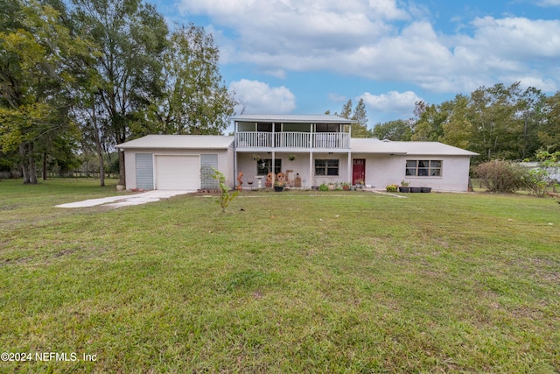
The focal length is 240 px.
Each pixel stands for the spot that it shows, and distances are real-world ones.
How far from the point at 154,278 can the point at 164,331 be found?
3.36ft

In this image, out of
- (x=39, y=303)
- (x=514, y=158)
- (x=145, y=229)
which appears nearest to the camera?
(x=39, y=303)

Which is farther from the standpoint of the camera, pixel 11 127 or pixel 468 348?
pixel 11 127

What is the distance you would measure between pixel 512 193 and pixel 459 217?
36.5ft

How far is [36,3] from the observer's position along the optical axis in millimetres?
12648

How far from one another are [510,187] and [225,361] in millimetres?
18181

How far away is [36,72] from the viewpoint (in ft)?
47.2

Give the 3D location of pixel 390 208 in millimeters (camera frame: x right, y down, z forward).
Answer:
(3510, 694, 7691)

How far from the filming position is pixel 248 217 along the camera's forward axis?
6121mm

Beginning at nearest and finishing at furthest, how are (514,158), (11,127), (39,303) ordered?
(39,303) → (11,127) → (514,158)

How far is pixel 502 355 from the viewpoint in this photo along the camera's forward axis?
171 centimetres

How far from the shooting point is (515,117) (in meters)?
31.2

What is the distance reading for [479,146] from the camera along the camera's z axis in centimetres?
3119

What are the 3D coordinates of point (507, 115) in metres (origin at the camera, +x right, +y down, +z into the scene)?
(27.91, -8.82, 29.81)

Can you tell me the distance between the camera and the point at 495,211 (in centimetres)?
740

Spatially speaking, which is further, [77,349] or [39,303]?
[39,303]

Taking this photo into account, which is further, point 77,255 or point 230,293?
point 77,255

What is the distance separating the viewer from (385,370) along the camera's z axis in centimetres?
159

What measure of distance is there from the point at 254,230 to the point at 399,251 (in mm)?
2615

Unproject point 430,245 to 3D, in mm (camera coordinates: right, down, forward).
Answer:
(2528, 982, 4062)

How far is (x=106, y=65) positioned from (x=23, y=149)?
11170mm

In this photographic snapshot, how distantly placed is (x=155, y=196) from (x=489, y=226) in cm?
1140

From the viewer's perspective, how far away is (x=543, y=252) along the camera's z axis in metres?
3.73
